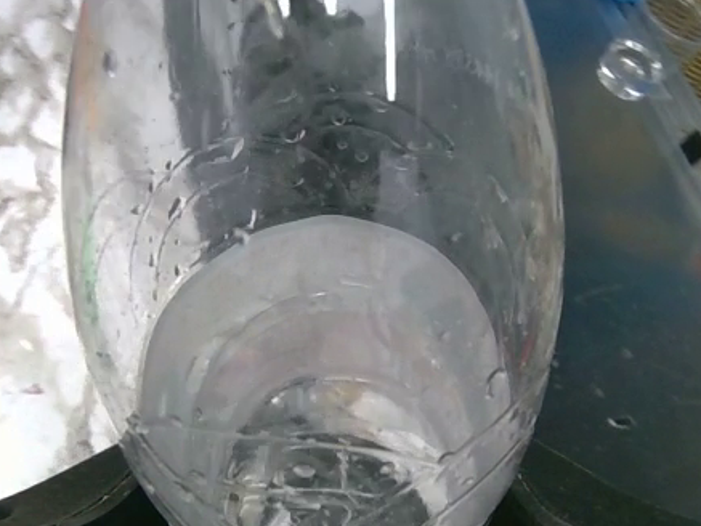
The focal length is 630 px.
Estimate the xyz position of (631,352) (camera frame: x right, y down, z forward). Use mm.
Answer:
(238, 75, 521)

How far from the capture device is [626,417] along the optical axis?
0.480 meters

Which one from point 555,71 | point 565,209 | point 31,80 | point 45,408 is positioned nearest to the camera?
point 45,408

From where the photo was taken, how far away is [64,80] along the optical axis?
48.4 cm

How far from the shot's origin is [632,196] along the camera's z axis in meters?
0.634

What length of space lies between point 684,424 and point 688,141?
36.0 centimetres

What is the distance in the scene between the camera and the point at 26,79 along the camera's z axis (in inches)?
18.65

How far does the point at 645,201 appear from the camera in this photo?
0.637 m

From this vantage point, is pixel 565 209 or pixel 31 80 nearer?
pixel 31 80

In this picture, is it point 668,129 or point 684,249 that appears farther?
point 668,129

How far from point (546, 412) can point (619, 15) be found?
1.968ft

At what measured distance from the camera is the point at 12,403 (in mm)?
349

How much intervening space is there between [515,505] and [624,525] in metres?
0.019

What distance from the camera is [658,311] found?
55.7 cm

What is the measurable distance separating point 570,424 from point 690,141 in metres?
0.418

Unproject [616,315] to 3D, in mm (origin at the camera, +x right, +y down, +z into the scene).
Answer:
(233, 46, 540)

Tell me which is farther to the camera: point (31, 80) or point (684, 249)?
point (684, 249)

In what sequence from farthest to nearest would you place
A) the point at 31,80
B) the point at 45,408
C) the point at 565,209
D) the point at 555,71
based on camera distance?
1. the point at 555,71
2. the point at 565,209
3. the point at 31,80
4. the point at 45,408

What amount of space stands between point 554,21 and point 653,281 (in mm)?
357

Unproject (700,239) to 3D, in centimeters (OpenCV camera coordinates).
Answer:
(35.6, -2.4, 63.2)

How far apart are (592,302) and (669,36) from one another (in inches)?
12.54

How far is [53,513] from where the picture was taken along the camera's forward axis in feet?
0.239

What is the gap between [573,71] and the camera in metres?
0.721
